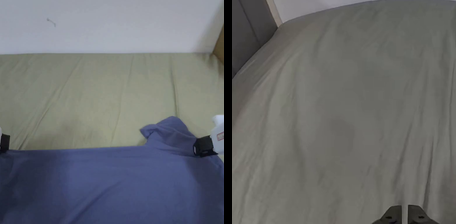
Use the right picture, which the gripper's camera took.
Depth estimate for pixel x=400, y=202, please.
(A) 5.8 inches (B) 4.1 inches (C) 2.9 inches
A

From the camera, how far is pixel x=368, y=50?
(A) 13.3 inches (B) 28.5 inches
A

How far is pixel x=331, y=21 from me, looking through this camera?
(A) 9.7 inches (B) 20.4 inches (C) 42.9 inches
B

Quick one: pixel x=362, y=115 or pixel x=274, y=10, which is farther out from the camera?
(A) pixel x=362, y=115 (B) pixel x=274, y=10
B

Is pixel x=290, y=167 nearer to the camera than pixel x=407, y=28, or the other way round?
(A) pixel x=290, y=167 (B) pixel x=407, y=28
A

